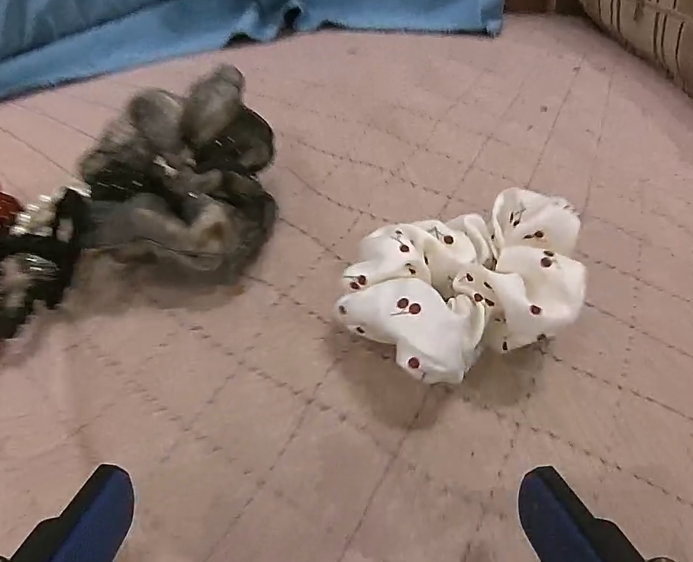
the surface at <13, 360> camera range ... 174mm
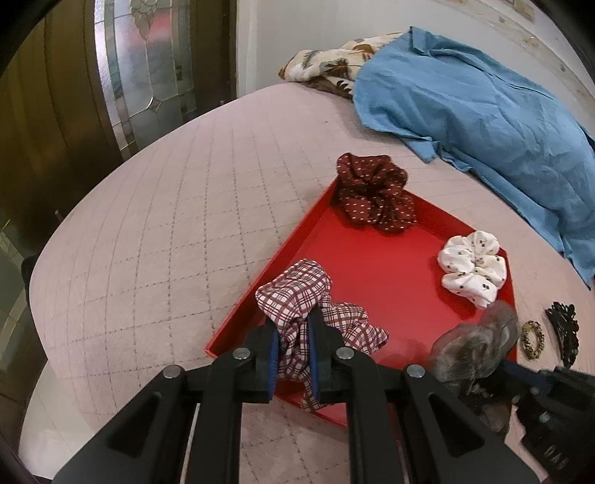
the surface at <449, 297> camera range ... 183mm
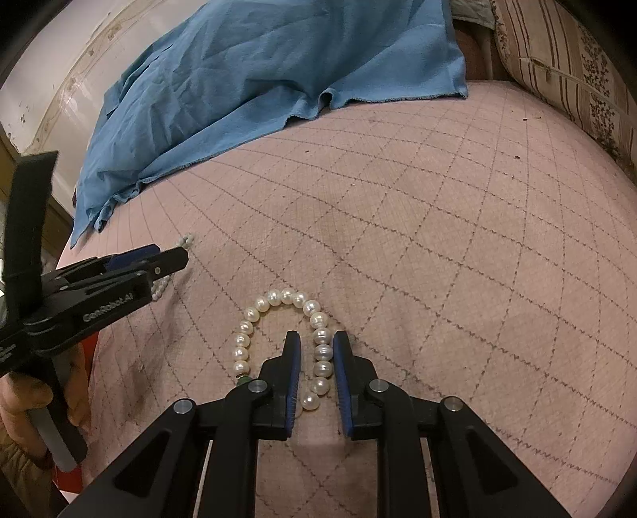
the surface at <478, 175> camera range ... 147mm
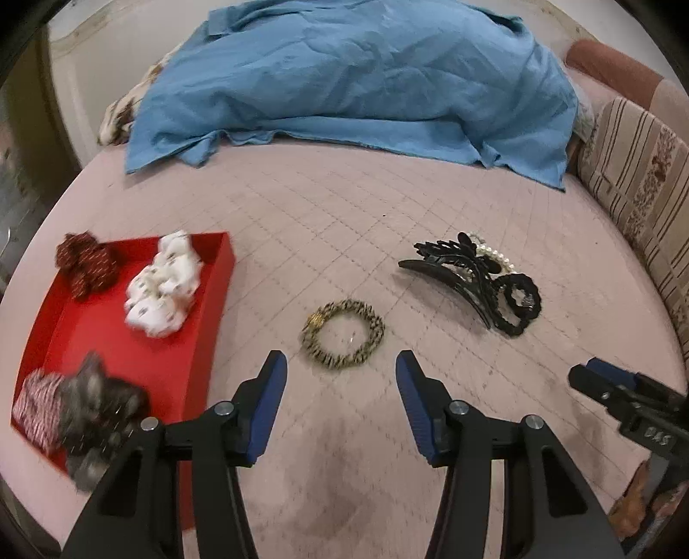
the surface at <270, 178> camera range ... 335mm
